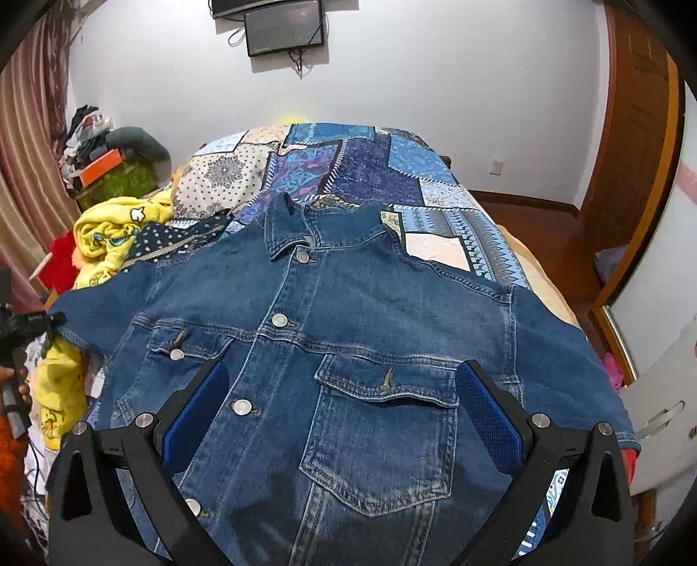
Input: Compute the norm of the vector from the surface at (431, 151) to the chest pocket at (384, 430).
[A] 482 mm [B] 1304 mm [C] 793 mm [D] 293 mm
Output: C
Input: What distance separates the patchwork quilt at (374, 173) from the camera?
[A] 1119 mm [B] 290 mm [C] 570 mm
Output: C
Input: What's the camera's distance to the surface at (381, 336)?
[A] 173 mm [B] 396 mm [C] 262 mm
Output: C
Input: Which is nearer to the camera, would you say: the blue denim jacket at (340, 348) or the chest pocket at (384, 430)?
[A] the blue denim jacket [B] the chest pocket
Output: B
Input: closer one? the surface at (479, 174) / the surface at (400, 86)
[A] the surface at (400, 86) [B] the surface at (479, 174)
Output: A
